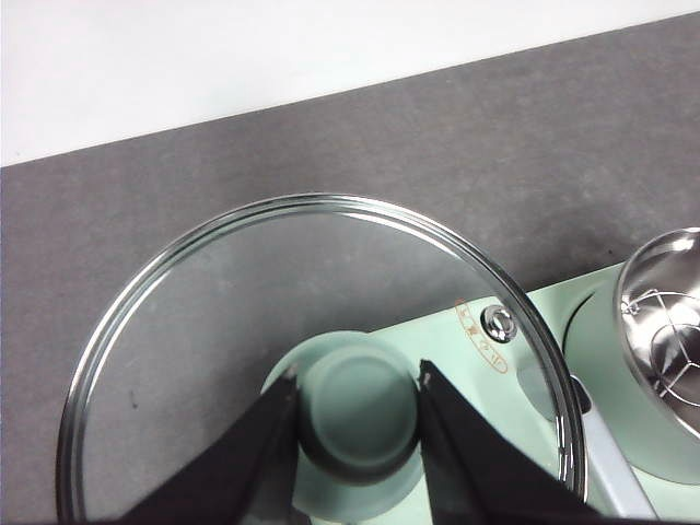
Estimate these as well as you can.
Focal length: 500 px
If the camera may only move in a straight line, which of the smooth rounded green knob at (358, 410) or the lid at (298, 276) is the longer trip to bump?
the lid

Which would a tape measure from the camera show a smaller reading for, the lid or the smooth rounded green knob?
the smooth rounded green knob

